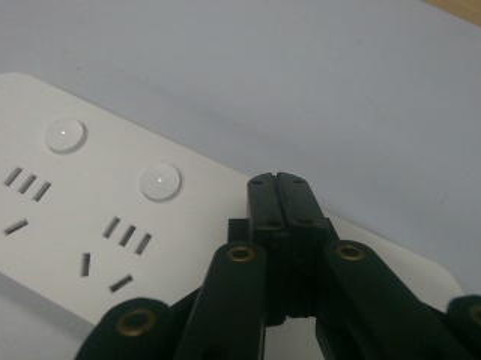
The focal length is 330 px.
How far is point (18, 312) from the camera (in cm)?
12.7
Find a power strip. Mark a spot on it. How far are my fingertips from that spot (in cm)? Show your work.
Where the fingertips would meet: at (264, 198), depth: about 11.2 cm
Power strip: at (83, 204), depth: about 11.3 cm
Ahead = object depth - fingertip depth = 11.3 - 11.2 = 0.1 cm
Right of the fingertips: about -6.3 cm
Down from the fingertips: about 0.2 cm
Straight-line distance = sqrt(ahead^2 + right^2 + down^2) = sqrt(0.1^2 + (-6.3)^2 + 0.2^2) = 6.3 cm
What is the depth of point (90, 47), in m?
0.179
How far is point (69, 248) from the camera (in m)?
0.107
